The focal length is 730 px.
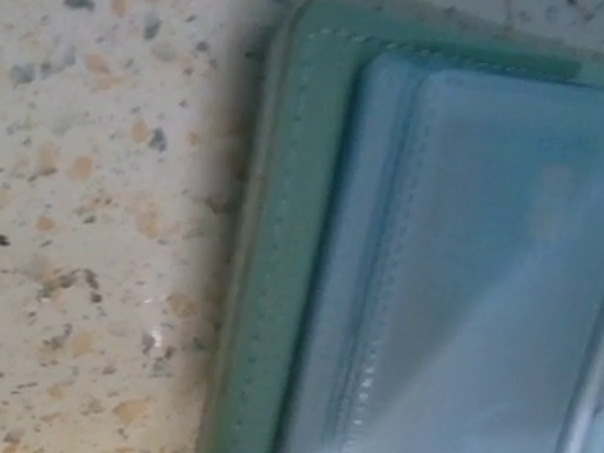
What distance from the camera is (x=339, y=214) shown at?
0.087 m

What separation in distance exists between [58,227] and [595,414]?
0.110m

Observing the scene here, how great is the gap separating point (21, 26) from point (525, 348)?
0.088m

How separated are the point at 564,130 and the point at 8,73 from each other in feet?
0.246

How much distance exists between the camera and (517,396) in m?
0.120

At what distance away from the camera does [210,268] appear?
9.0 centimetres

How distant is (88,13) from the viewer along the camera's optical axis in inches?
2.83

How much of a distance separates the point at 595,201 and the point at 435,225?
3.4cm

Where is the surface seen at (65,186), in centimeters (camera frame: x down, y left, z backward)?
(-0.4, 2.5, -7.6)

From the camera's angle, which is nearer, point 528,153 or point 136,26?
point 136,26

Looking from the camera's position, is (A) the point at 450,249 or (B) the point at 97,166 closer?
(B) the point at 97,166

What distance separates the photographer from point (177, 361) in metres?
0.091

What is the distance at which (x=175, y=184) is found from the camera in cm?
8.3

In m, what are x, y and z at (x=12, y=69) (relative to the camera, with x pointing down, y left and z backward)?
(-0.015, 0.028, -0.069)

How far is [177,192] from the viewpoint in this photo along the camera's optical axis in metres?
0.084

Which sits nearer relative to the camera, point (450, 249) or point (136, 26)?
point (136, 26)

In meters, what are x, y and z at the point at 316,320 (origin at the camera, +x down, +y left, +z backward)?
(0.012, -0.002, -0.090)

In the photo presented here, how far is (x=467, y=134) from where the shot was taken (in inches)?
3.71

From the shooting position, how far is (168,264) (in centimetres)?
8.6

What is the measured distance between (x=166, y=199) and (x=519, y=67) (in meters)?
0.055
